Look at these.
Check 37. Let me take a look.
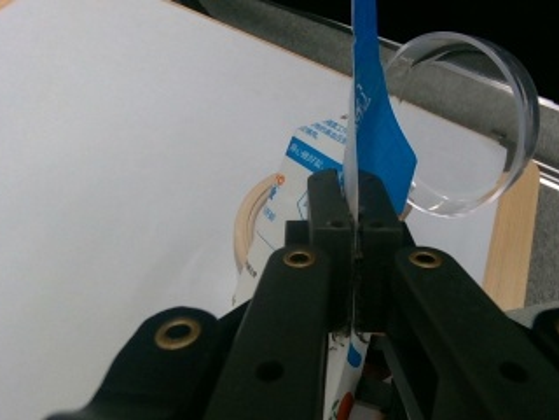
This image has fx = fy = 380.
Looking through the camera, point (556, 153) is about 119.8 cm away.
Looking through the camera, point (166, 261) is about 27.6 cm away.
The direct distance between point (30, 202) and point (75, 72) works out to 13.4 cm.
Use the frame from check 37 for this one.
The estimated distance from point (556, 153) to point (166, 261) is 139.5 cm.
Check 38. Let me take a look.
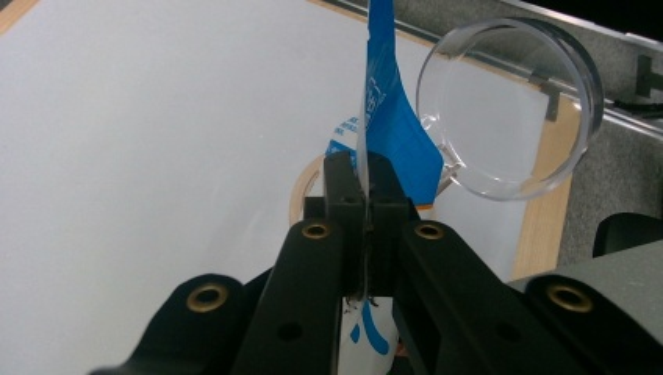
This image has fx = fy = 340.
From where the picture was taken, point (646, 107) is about 109.5 cm away.
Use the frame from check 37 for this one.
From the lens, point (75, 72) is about 35.6 cm away.
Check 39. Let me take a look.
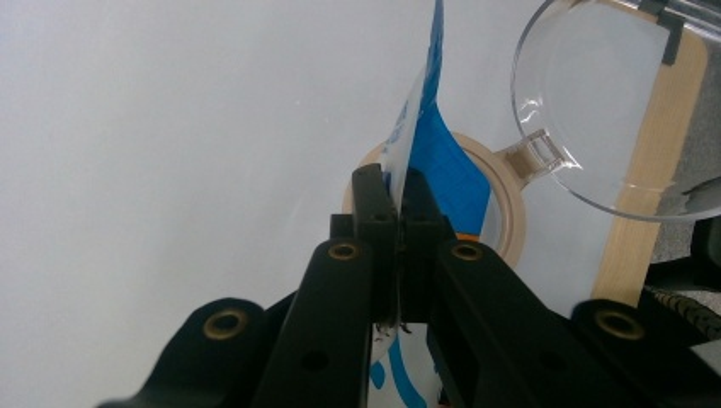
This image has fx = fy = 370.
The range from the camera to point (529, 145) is 14.9 cm.
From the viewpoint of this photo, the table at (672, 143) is 28.1 cm away.
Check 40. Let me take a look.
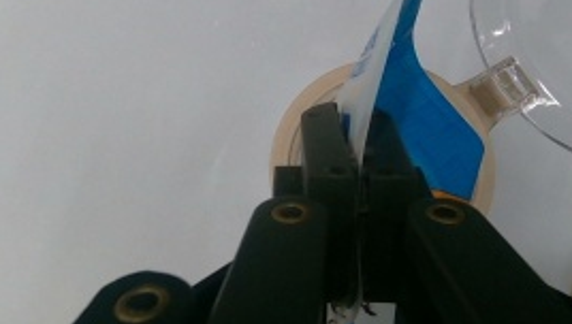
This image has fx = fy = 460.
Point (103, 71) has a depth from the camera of 26.3 cm.
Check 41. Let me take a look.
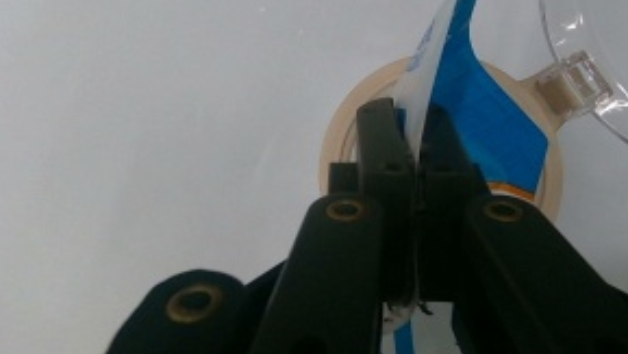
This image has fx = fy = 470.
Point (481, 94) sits 14.1 cm from the camera.
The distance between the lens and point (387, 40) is 24.4 cm.
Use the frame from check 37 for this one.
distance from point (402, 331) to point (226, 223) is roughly 22.8 cm
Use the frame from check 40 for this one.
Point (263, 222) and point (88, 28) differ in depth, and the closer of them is point (263, 222).
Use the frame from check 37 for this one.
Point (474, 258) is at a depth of 29.7 cm.
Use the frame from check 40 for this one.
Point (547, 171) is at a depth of 25.2 cm.
